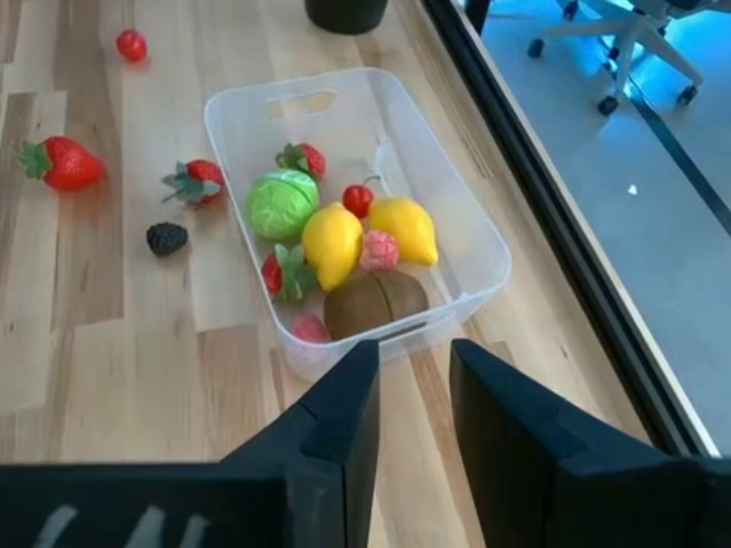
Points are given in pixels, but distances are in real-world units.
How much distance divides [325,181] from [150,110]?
0.165m

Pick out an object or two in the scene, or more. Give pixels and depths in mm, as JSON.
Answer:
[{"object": "tupperware", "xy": [450, 206], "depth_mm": 349}, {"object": "kiwi", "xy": [373, 302], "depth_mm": 301}]

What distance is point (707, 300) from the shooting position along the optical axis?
4.693 ft

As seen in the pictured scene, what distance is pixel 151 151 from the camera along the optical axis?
39.6cm

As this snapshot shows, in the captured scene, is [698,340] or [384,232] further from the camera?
[698,340]

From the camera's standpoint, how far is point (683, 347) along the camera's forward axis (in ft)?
4.383

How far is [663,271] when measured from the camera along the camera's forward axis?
1468 millimetres

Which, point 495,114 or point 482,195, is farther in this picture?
point 495,114

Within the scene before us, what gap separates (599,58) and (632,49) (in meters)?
0.149

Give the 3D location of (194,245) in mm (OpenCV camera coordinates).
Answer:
(-122, -20, 355)

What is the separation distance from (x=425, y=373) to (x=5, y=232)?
30.5 cm

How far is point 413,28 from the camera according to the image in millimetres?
525

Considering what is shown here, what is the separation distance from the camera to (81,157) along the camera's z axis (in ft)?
1.159

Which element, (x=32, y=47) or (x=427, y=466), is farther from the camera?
(x=32, y=47)

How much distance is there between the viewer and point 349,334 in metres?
0.297

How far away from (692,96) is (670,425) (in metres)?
2.089

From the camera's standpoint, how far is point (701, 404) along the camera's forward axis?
4.112 ft

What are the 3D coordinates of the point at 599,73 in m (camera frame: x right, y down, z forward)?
(0.933, -0.799, 1.950)
